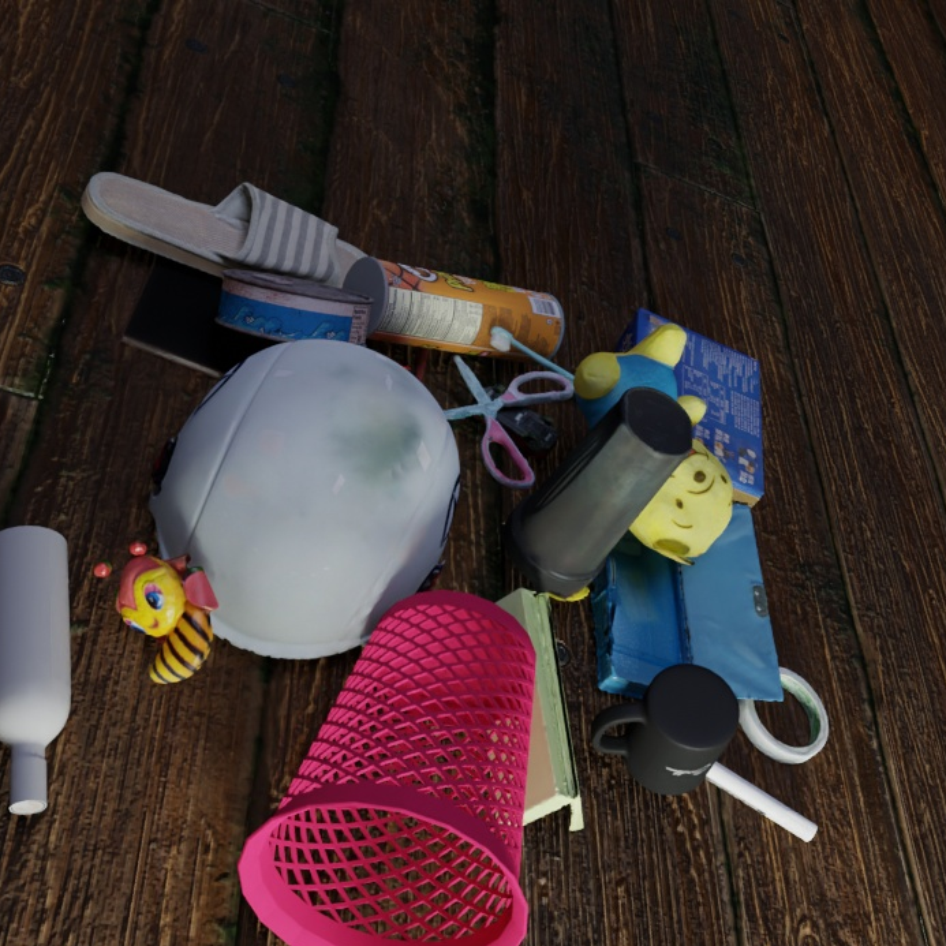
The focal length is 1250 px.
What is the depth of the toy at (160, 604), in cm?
89.3
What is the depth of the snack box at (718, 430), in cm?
131.7
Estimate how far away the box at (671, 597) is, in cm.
117.5
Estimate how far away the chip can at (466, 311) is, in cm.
121.1
